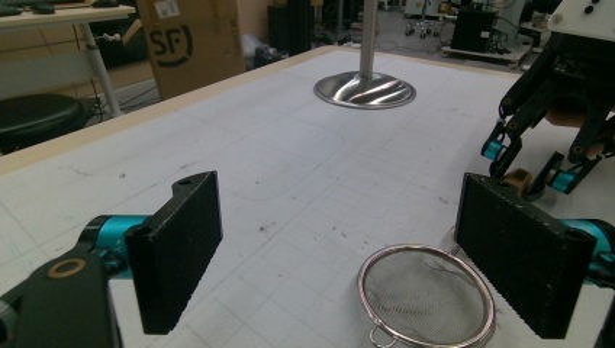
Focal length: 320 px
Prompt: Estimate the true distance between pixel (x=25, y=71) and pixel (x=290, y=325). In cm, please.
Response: It's about 195.7 cm.

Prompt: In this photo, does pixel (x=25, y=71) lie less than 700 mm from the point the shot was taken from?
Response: no

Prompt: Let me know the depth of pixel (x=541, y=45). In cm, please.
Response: Its depth is about 323.6 cm.

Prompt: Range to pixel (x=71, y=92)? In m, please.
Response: I'd say 1.960 m.

